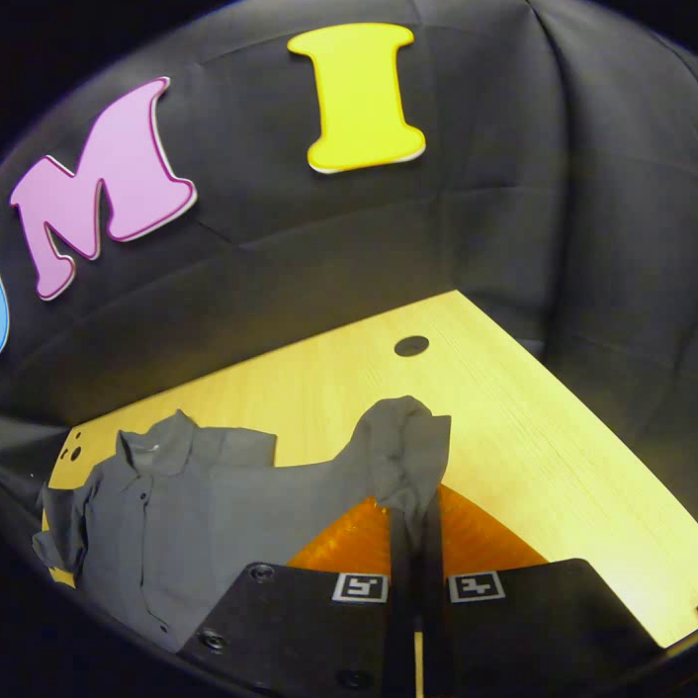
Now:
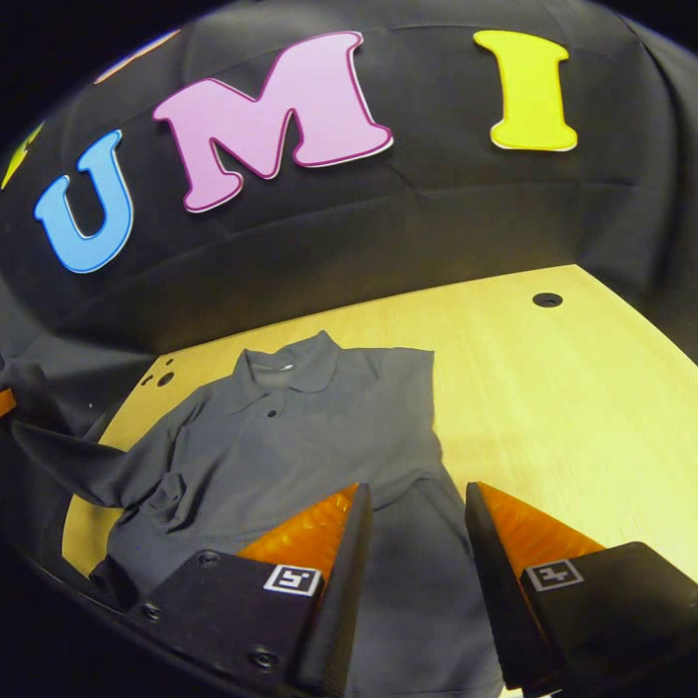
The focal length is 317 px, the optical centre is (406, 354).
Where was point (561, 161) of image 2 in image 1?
[412, 172]
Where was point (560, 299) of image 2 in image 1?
[426, 342]
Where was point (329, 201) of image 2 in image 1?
[156, 272]
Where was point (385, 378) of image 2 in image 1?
[227, 463]
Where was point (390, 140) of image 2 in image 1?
[193, 195]
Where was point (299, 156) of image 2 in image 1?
[112, 231]
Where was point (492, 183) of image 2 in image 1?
[324, 218]
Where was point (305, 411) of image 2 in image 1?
[165, 499]
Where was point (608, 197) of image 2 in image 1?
[482, 205]
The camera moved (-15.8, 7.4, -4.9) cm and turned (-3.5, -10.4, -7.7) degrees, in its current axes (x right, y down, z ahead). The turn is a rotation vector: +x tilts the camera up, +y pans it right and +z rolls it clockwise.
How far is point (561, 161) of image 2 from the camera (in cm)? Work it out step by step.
In image 1: (412, 172)
Lens distortion: too large to triangulate
Depth by eye ~ 40.9 cm
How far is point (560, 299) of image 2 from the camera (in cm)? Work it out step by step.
In image 1: (426, 342)
Lens distortion: too large to triangulate
Depth by eye ~ 51.1 cm
